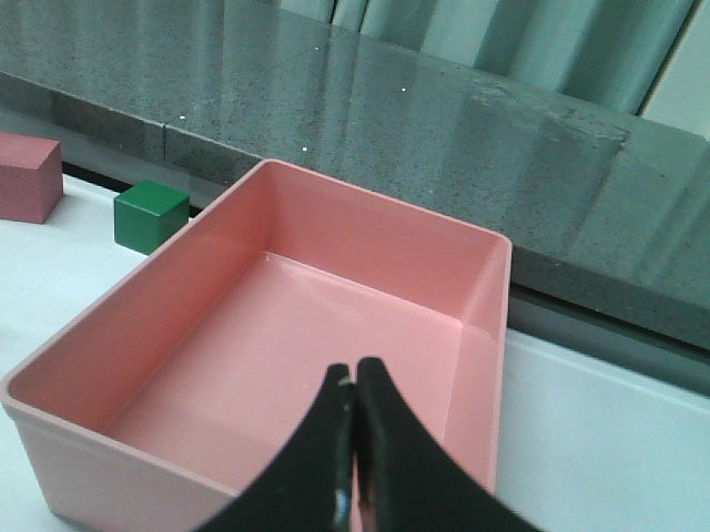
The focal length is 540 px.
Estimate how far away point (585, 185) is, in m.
0.644
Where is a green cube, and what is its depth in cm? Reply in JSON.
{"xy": [151, 211], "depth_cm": 48.2}
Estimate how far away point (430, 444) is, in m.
0.081
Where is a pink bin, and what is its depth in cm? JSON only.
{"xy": [159, 403], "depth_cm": 37.2}
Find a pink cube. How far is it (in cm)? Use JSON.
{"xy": [30, 160], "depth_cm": 49.1}
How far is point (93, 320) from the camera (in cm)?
30.6
